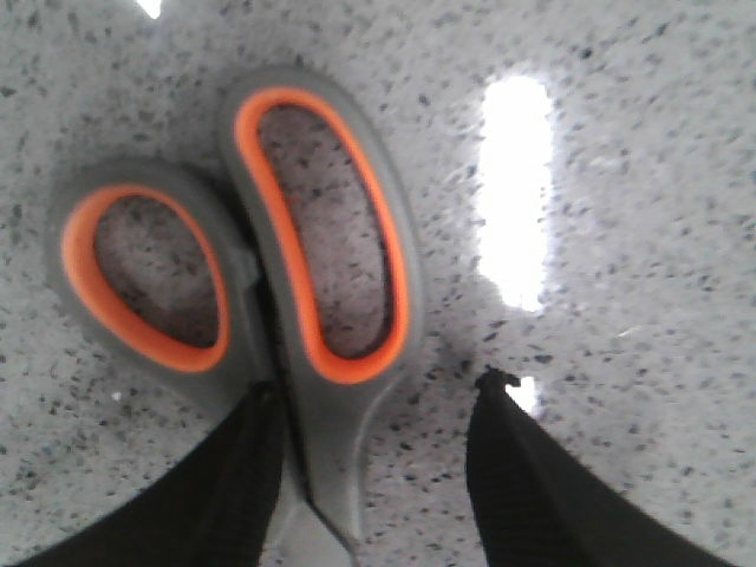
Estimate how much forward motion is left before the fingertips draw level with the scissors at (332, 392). 1 cm.
